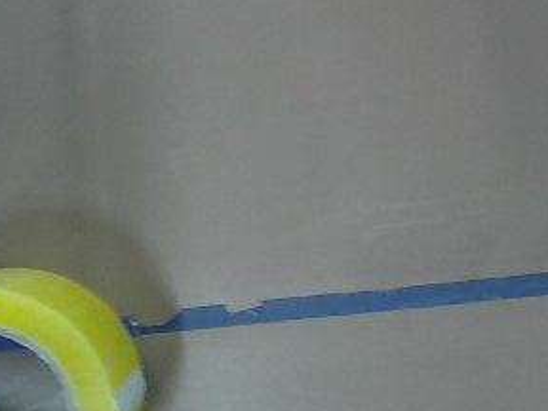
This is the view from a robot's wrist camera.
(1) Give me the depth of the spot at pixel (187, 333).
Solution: 15.8 inches.
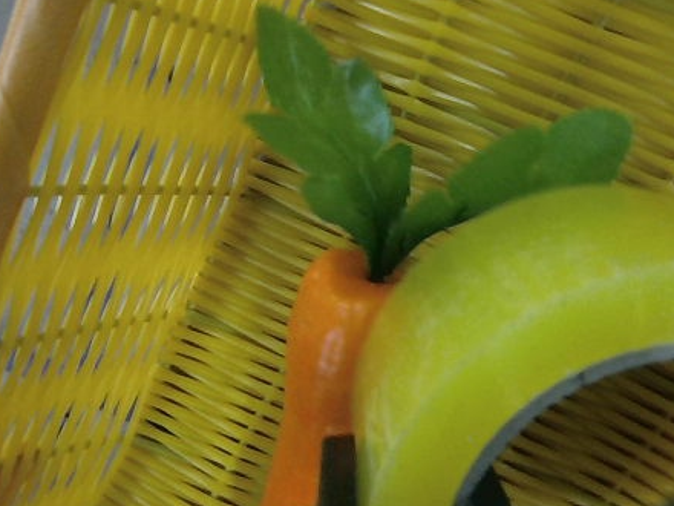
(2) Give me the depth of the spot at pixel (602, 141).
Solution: 6.7 inches.
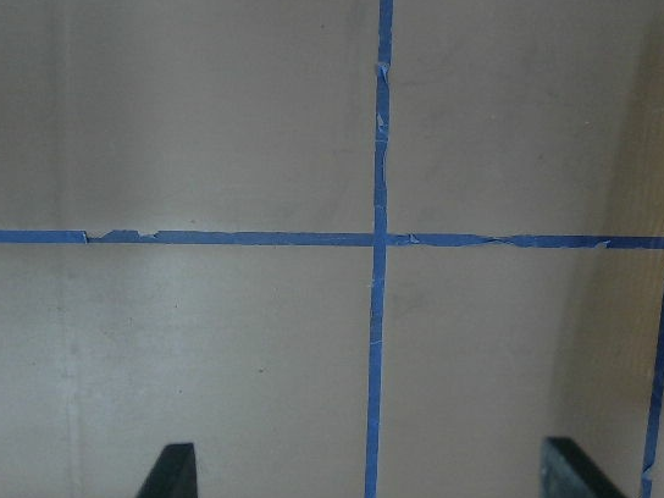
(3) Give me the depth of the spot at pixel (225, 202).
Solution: 17.2 inches.
